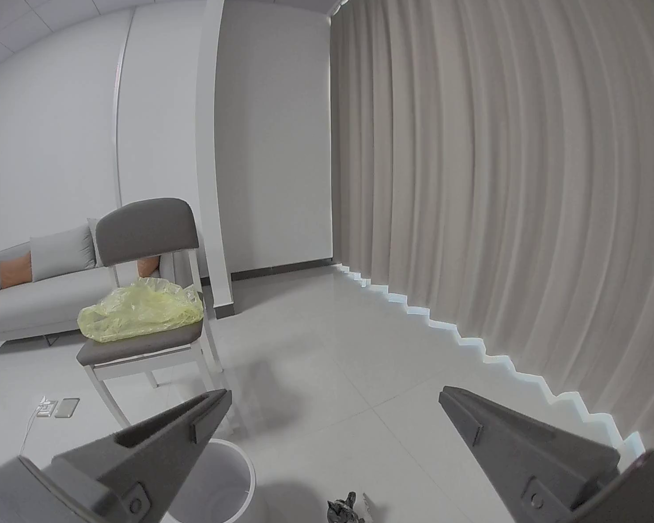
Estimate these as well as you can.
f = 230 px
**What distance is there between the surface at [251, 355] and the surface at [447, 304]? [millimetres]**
Around 1130 millimetres.

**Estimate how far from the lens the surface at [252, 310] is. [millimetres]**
Around 1582 millimetres.

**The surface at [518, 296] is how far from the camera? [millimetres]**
Around 815 millimetres.

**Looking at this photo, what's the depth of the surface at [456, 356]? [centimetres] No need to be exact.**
Around 100 centimetres.

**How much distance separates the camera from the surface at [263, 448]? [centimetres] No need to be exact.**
Around 60 centimetres.

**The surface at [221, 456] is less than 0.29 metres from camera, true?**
No.

